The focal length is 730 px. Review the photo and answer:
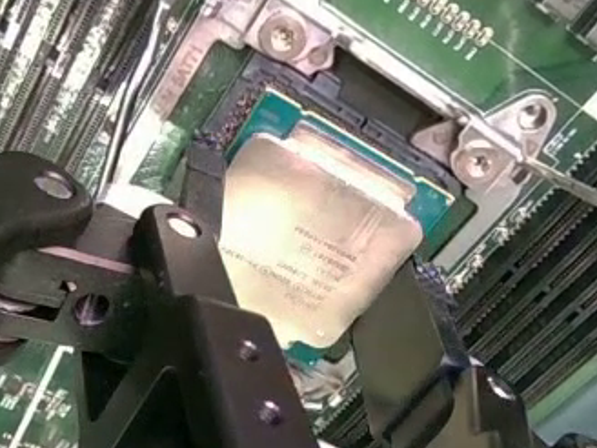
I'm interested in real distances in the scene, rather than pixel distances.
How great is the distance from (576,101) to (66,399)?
140 millimetres

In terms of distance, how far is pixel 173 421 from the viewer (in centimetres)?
8.1

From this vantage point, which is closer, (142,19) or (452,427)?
(452,427)

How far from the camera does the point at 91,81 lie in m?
0.14

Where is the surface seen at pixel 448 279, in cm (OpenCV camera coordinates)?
(3.4, 1.3, 16.7)

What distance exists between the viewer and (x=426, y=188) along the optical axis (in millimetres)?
149

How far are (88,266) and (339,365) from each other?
0.302ft

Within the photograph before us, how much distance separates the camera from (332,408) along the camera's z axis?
0.605ft

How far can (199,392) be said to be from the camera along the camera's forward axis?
77 millimetres

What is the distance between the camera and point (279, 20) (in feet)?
0.43

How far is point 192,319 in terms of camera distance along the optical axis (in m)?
0.09

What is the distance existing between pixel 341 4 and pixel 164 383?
0.268ft

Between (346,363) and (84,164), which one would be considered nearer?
(84,164)

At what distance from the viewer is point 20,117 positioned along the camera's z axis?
14.2 cm

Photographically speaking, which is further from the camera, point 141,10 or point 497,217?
point 497,217

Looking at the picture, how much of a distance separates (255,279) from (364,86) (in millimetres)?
44

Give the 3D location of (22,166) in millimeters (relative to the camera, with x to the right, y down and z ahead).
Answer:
(-40, -8, 104)
